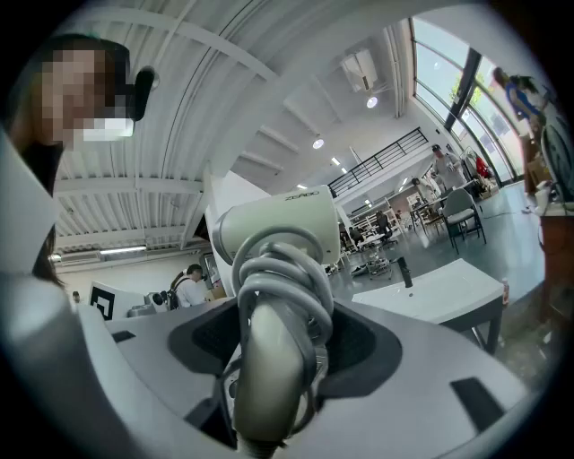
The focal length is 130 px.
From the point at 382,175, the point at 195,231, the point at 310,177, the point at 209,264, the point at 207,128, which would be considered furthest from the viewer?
the point at 310,177

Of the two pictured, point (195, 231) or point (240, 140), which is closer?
point (240, 140)

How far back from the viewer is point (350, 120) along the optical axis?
16.025ft

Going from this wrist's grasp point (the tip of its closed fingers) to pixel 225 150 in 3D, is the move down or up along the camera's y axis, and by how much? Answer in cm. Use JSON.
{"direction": "up", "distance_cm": 109.9}

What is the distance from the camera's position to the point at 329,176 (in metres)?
8.087

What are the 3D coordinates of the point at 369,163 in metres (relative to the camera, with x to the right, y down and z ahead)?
(3.771, -2.997, 4.988)

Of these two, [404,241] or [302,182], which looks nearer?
[404,241]

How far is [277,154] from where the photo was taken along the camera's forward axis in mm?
6188

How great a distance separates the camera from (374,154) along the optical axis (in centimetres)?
475.7

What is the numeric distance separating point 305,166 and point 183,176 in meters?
6.403

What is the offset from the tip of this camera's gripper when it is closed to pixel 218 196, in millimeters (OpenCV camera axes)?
(-825, -499, 1489)

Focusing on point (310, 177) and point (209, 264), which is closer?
point (209, 264)

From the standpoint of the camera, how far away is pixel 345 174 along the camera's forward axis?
5.765m

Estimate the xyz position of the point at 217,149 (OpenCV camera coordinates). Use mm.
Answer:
(-882, -1099, 1532)

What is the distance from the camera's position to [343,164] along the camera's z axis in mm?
7157

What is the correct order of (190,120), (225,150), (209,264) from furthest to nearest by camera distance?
(209,264), (225,150), (190,120)

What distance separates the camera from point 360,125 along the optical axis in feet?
15.552

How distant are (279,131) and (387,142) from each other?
474.0cm

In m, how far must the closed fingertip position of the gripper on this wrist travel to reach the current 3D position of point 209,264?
3.128

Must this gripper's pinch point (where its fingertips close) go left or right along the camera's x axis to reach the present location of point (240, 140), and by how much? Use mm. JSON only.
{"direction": "left", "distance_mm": 497}

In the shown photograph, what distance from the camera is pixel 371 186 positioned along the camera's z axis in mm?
4904

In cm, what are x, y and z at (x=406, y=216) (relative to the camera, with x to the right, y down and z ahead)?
(524.8, -65.7, 460.5)

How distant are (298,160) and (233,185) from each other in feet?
16.611

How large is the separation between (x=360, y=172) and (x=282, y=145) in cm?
382.3

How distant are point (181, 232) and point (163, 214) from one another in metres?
0.815

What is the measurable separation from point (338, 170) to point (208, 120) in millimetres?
8298

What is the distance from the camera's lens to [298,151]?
249.30 inches
